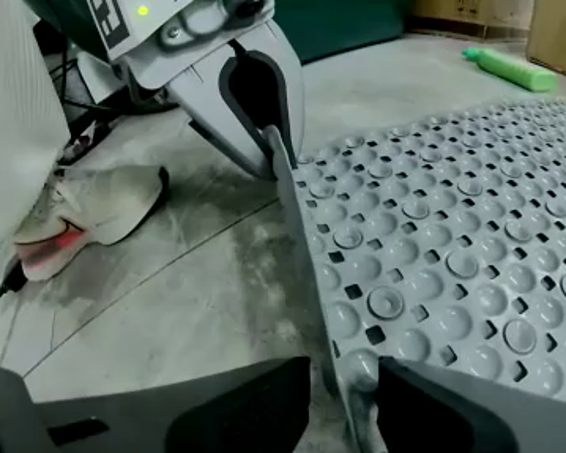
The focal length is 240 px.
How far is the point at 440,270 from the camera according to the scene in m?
0.12

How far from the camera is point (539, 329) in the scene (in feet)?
0.24

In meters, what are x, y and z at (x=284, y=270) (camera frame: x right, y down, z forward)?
(0.001, 0.030, 0.164)

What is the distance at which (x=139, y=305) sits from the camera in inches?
7.38

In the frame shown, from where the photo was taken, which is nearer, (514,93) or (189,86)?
(189,86)

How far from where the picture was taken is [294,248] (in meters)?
0.17

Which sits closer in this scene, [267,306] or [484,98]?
[267,306]

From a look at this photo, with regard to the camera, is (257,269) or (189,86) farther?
(257,269)

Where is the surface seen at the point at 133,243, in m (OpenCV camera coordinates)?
(-0.160, 0.016, 0.246)

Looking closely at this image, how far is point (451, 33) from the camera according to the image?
0.64m

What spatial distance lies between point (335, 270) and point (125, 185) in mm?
288

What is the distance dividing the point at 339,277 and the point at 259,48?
0.16m

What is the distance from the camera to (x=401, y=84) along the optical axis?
343 mm

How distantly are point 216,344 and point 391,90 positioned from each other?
0.41 meters

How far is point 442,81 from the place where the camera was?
32.6cm

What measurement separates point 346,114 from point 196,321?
295 mm

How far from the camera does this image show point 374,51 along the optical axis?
55.6cm

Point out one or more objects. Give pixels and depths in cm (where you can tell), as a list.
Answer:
- shoe [74,223]
- green tube [508,70]: 28.2 cm
